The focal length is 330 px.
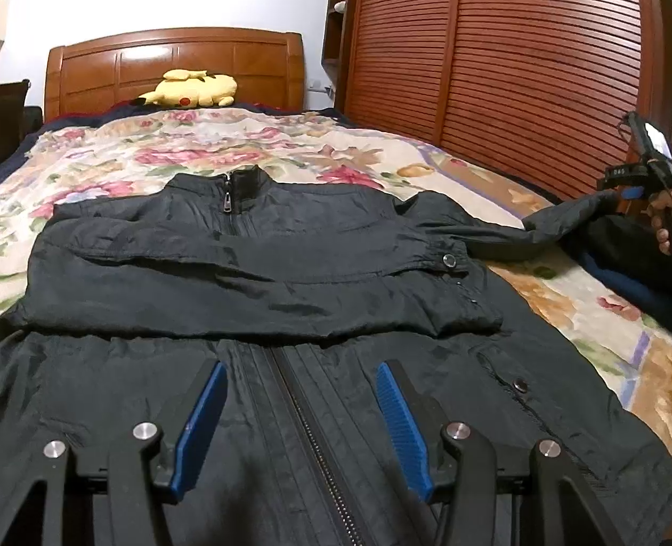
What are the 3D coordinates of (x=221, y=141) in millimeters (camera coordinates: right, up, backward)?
(-356, 421, -937)

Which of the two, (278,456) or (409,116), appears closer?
(278,456)

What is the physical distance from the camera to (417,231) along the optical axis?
36.0 centimetres

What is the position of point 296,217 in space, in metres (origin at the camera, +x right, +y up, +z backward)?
(-0.053, 0.075, -0.434)

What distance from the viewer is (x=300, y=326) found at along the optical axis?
246mm

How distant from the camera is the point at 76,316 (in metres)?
0.202

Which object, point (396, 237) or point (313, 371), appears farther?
point (396, 237)

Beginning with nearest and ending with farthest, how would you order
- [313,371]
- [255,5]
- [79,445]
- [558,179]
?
[79,445] → [313,371] → [558,179] → [255,5]

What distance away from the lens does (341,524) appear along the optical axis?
116 millimetres

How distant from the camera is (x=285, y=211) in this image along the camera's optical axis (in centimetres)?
44.4

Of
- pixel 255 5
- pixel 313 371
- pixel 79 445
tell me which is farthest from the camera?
pixel 255 5

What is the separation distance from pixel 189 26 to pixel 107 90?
56.8 cm

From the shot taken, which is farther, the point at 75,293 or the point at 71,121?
the point at 71,121

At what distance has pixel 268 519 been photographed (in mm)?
113

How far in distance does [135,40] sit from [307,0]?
1.034 metres

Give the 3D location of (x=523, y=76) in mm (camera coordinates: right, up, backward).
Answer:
(554, 560, -702)

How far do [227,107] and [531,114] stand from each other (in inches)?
50.30

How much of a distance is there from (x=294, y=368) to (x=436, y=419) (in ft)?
0.474

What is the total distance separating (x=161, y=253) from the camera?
279mm

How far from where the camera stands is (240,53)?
56.68 inches

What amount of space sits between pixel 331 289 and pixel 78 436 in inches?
9.07

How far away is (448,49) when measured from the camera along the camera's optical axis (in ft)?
2.920

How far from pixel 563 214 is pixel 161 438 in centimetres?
54.2
